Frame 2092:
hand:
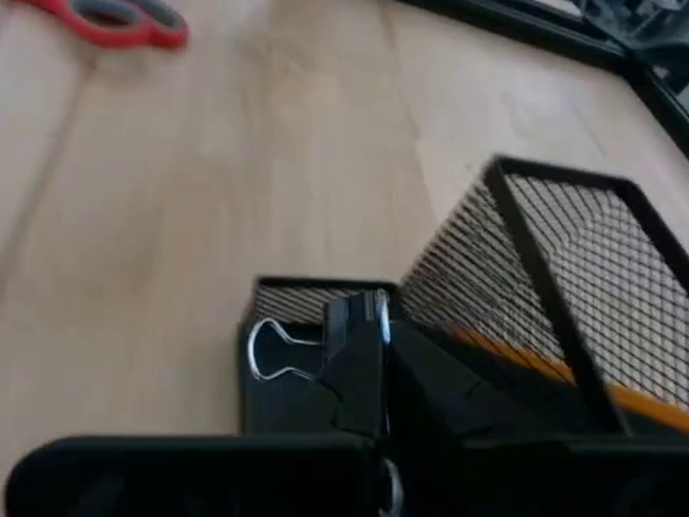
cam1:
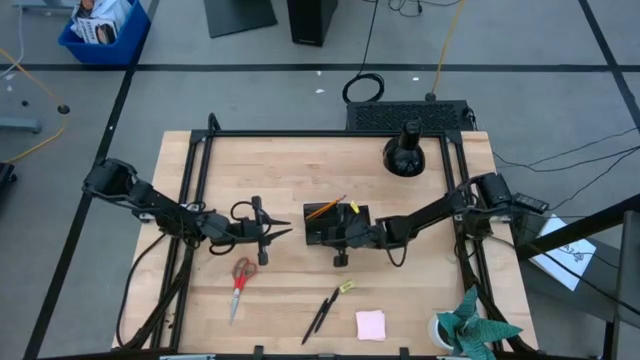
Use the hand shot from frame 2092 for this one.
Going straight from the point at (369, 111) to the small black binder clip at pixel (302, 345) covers 19 cm.
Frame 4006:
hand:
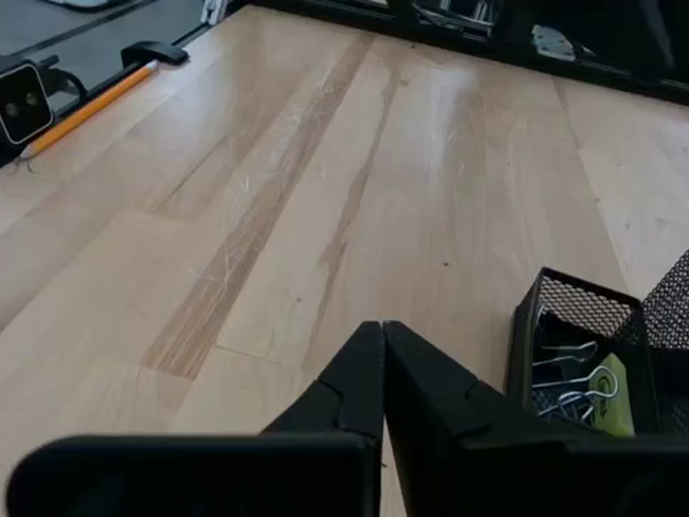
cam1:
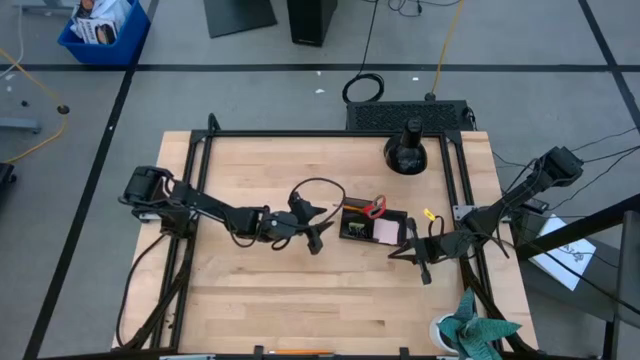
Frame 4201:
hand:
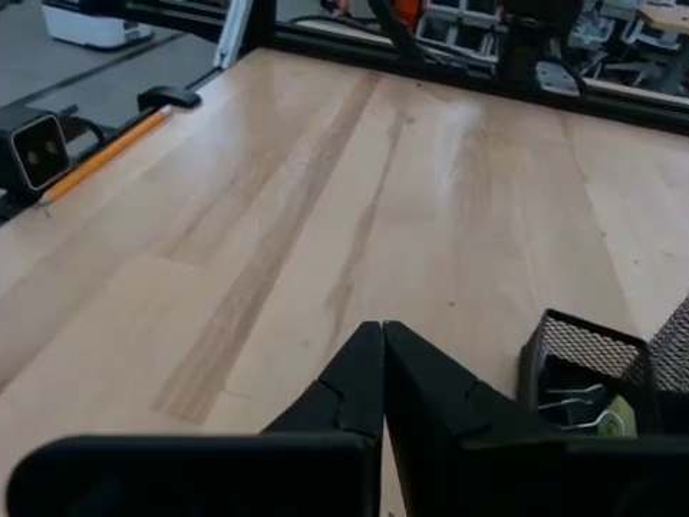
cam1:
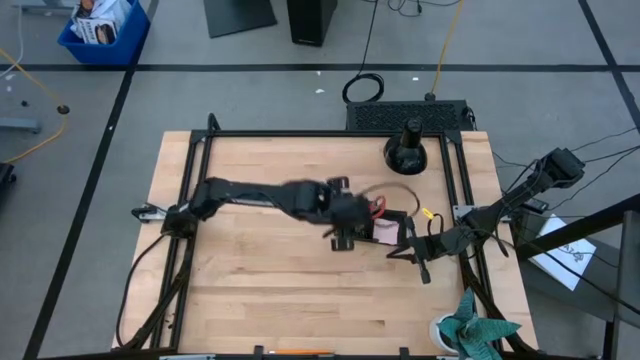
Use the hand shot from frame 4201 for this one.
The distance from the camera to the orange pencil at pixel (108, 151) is 38 cm.
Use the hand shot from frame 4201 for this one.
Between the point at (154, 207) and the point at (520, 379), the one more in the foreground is the point at (520, 379).
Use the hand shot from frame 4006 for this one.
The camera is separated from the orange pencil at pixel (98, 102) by 37 cm.
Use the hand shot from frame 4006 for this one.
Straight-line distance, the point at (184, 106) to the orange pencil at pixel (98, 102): 7 cm.
